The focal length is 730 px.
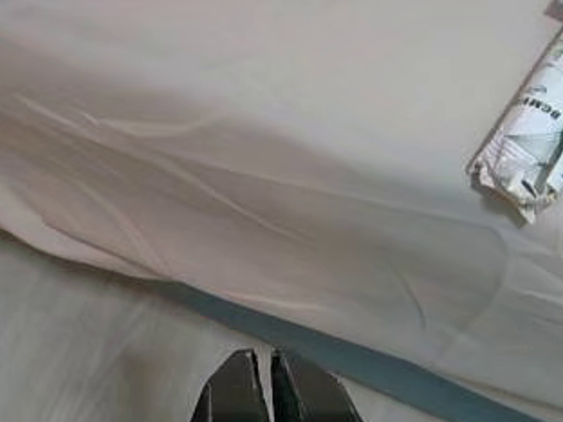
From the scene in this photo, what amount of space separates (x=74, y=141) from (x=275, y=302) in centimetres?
14.8

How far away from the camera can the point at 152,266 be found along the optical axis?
460 millimetres

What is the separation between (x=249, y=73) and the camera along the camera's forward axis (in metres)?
0.312

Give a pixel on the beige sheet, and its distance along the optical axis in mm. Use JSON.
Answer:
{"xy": [219, 55], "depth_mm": 315}

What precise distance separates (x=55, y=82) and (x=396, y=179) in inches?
6.53

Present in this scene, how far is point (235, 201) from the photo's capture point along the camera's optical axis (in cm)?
35.6

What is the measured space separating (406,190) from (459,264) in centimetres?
4.6

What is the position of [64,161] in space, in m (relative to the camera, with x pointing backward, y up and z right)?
(-0.402, 0.029, -0.123)

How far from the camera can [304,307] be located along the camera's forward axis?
41.7 cm

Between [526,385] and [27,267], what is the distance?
0.521 meters

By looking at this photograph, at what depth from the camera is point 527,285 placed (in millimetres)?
316

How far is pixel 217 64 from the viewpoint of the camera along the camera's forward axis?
315mm

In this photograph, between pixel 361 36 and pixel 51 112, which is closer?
pixel 361 36

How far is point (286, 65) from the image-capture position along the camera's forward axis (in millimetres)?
311

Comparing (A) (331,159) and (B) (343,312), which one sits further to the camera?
(B) (343,312)

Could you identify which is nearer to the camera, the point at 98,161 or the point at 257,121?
the point at 257,121

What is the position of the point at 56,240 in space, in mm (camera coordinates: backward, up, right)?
(-496, -20, -158)

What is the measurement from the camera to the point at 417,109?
300mm
